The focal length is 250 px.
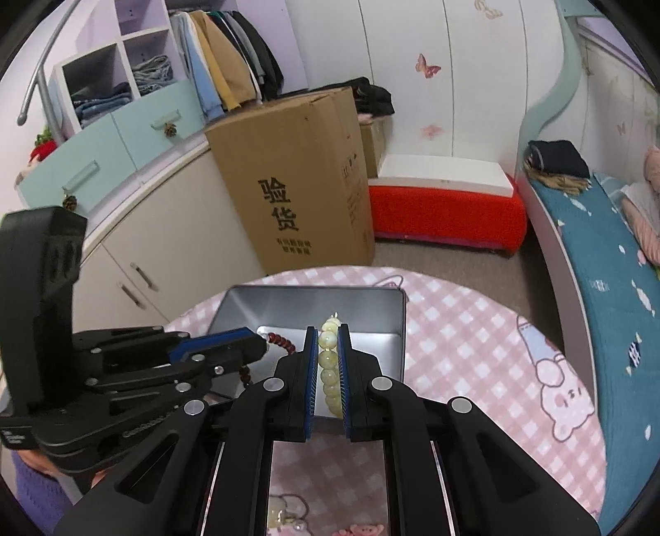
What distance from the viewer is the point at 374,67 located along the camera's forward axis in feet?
3.060

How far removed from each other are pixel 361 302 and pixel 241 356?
97 millimetres

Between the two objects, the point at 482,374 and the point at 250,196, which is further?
the point at 250,196

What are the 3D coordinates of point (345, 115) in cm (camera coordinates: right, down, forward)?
(6.8, -52.8, 72.5)

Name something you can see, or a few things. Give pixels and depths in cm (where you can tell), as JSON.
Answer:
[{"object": "open silver tin box", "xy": [289, 301], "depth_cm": 21.0}, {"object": "round pink checked table", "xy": [474, 338], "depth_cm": 19.8}, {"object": "pale yellow bead bracelet", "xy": [329, 362]}]

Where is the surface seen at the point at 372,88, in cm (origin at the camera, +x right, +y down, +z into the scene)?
(20.0, -78.6, 85.6)

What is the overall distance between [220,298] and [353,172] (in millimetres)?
696

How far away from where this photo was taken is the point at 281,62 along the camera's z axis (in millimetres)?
956

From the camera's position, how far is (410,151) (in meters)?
1.231

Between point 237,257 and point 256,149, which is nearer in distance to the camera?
point 256,149

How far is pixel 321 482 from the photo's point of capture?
145mm

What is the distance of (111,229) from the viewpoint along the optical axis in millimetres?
513

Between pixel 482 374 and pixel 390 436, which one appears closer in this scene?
pixel 390 436

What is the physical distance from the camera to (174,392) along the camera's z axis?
0.283ft

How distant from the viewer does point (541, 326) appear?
0.785 meters

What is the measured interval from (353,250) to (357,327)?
0.749m

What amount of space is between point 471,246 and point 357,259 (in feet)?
2.257

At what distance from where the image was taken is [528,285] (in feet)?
3.099
